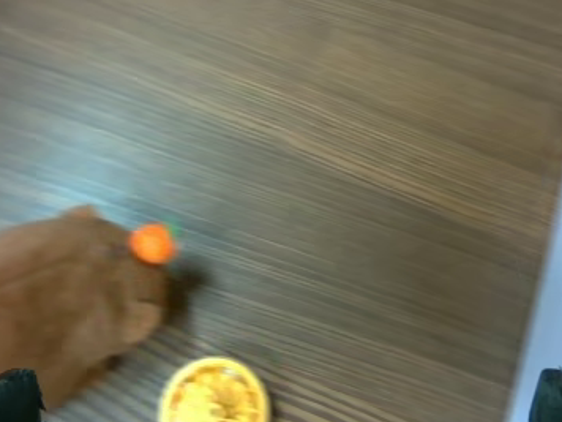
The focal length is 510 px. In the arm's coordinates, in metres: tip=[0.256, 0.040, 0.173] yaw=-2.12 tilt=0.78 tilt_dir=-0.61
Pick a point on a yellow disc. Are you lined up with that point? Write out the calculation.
Yellow disc: at (213, 403)
Going straight down, the gripper lands at: (265, 388)
Offset right in the image: about -0.025 m
Offset up in the image: about -0.007 m
Image right, in the arm's axes = (cos(yaw), sin(yaw)) = (cos(-2.12), sin(-2.12)) = (-0.522, -0.853)
Image up, in the arm's axes = (-sin(yaw), cos(yaw)) = (0.853, -0.522)
Move = offset right * image right + offset up * image up = -0.025 * (-0.522, -0.853) + (-0.007) * (0.853, -0.522) = (0.007, 0.025) m
Target = tip + move = (0.256, 0.040) + (0.007, 0.025) = (0.263, 0.065) m
Distance to move = sqrt(0.007^2 + 0.025^2) = 0.026 m
Lined up (within 0.02 m)? 0.026 >= 0.02, so no
